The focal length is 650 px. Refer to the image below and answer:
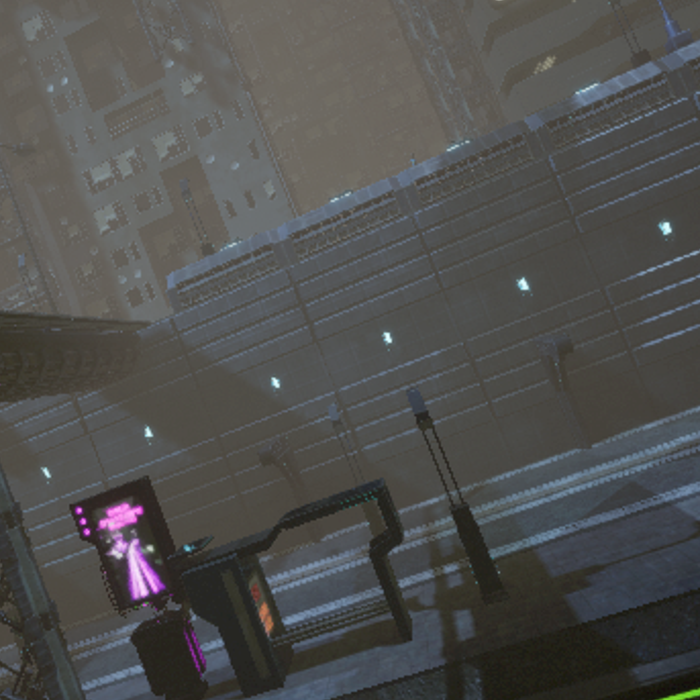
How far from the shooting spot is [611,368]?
2868 cm

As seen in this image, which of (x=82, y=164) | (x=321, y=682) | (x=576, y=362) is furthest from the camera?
(x=82, y=164)

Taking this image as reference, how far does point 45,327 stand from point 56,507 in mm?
12592

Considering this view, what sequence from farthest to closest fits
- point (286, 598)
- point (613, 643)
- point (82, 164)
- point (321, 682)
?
point (82, 164) > point (286, 598) > point (321, 682) > point (613, 643)

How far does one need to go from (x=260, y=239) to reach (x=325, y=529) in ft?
45.0

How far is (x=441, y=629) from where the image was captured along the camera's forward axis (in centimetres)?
1648

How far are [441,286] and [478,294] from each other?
160 cm

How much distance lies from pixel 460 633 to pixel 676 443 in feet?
42.3

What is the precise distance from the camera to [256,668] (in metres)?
16.4

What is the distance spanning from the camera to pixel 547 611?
1558cm

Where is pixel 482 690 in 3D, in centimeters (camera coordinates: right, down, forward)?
(273, 724, 1435)

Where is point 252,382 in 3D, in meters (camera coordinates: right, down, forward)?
(-4.66, 1.51, 29.94)

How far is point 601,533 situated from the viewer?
19.0 meters

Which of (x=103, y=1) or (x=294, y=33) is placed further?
(x=294, y=33)

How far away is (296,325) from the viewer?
29552 millimetres

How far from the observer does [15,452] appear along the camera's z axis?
30585mm

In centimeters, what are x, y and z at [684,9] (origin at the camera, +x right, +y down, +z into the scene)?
(1877, -1944, 3949)

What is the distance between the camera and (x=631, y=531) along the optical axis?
18.4 m

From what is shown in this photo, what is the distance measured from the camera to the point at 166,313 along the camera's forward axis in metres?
44.5

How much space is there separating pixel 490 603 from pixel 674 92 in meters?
23.0

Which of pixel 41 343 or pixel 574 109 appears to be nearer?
pixel 41 343

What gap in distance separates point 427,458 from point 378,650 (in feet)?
44.1

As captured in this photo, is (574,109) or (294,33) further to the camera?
(294,33)
